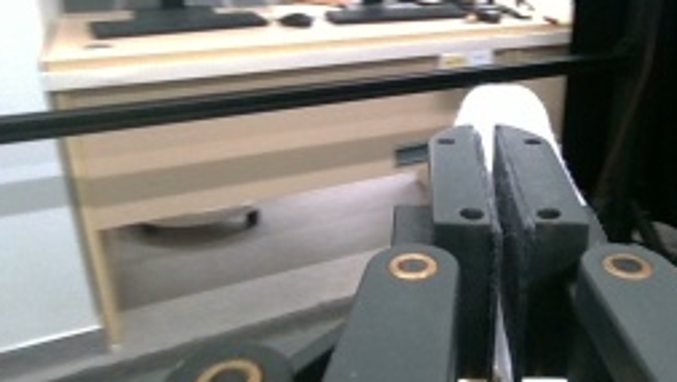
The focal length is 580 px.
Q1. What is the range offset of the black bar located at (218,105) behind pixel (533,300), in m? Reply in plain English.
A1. 1.03 metres more distance.

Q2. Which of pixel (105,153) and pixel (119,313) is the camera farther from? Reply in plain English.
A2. Pixel (119,313) is more distant.

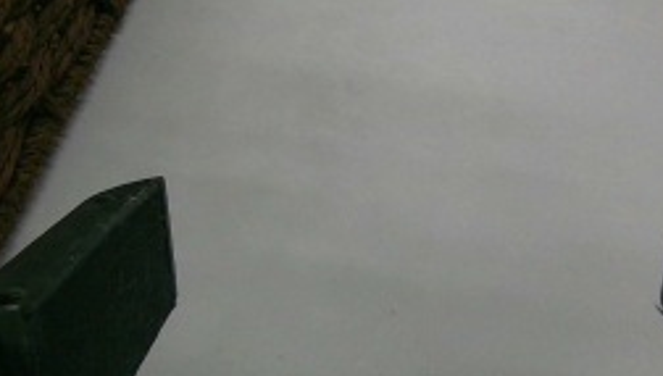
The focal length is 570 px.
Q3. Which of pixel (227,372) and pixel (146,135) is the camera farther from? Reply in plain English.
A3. Pixel (146,135) is more distant.

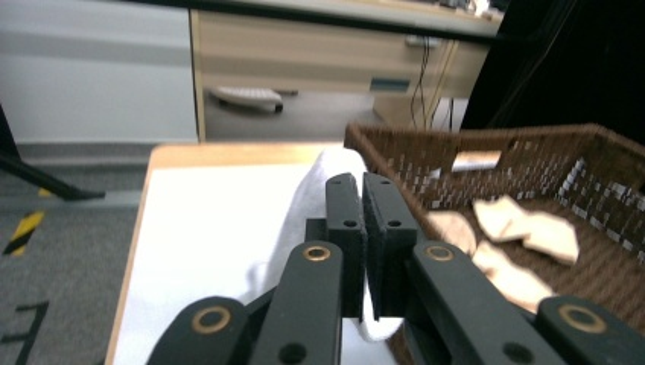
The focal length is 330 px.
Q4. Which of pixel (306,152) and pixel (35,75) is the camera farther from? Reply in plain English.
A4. Pixel (35,75) is more distant.

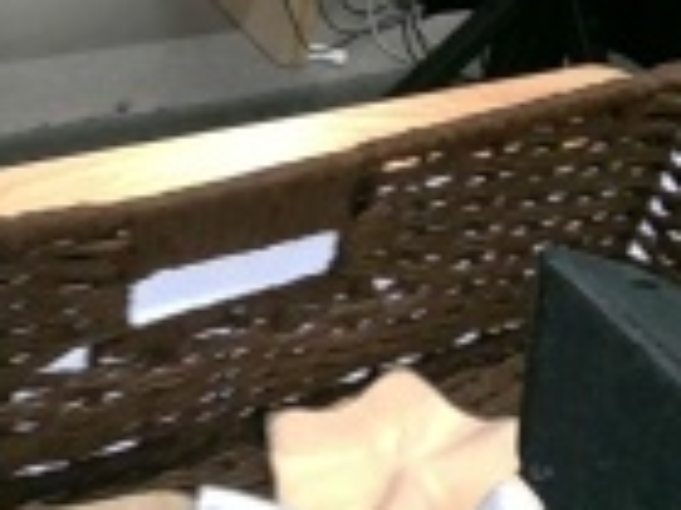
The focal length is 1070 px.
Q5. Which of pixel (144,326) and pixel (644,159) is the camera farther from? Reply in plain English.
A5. Pixel (644,159) is more distant.

